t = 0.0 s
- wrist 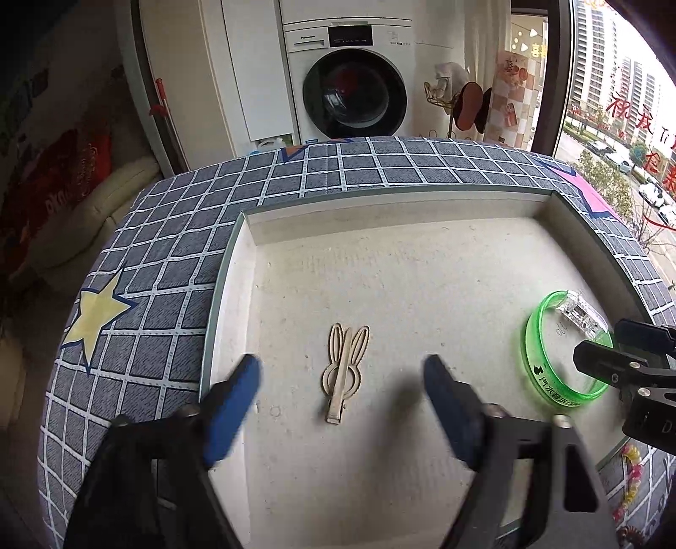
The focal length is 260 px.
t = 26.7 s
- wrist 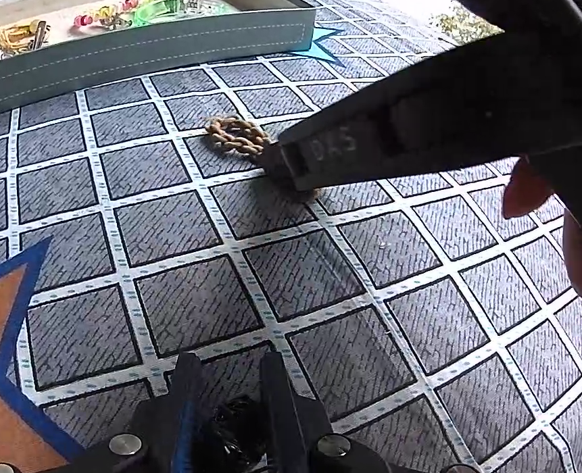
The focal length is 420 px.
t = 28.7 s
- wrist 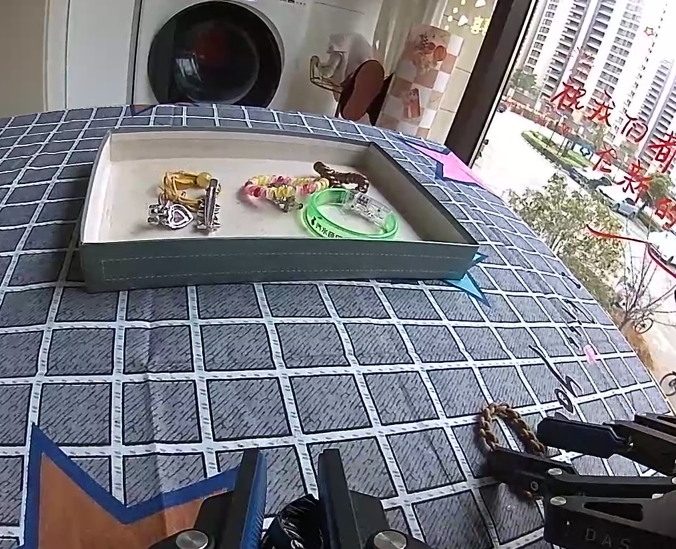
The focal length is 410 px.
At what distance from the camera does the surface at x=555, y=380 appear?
0.280 meters
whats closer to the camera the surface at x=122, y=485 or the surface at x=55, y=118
the surface at x=122, y=485
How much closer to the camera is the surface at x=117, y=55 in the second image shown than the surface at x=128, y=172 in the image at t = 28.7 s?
0.119 meters
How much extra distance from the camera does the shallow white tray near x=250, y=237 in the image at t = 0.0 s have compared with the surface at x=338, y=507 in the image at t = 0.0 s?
0.098 meters
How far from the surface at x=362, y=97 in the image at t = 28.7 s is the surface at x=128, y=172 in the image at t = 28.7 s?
1.153 meters
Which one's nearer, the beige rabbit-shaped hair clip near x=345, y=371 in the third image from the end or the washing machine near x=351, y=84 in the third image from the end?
the beige rabbit-shaped hair clip
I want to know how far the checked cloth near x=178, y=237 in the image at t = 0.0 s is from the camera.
0.230 meters
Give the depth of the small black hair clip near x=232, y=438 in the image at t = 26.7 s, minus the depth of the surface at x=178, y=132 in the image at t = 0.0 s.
-0.624 meters
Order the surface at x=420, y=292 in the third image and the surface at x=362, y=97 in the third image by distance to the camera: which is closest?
the surface at x=420, y=292 in the third image
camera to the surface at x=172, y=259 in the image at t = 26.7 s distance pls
0.154 meters
